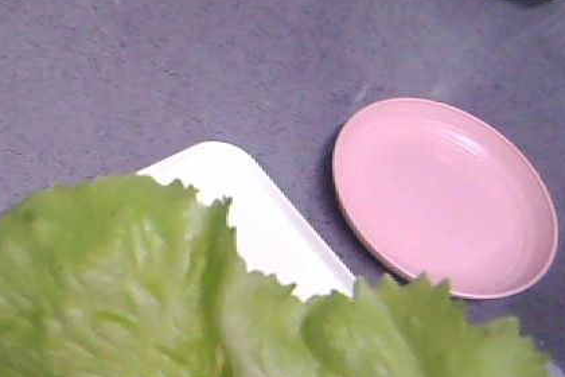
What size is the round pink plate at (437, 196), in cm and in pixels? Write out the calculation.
Real size ~ 19.5 cm
Endpoints: (335, 145), (553, 254)
Apparent size = sqrt((553 - 335)**2 + (254 - 145)**2) = 244 px
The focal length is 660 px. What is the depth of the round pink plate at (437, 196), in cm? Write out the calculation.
Depth = focal length * real size / apparent size = 660 * 19.5 / 244 = 52.7 cm
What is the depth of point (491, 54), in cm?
69.2
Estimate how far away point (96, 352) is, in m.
0.129
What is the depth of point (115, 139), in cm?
52.5
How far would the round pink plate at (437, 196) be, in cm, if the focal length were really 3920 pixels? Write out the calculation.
Depth = focal length * real size / apparent size = 3920 * 19.5 / 244 = 313.3 cm
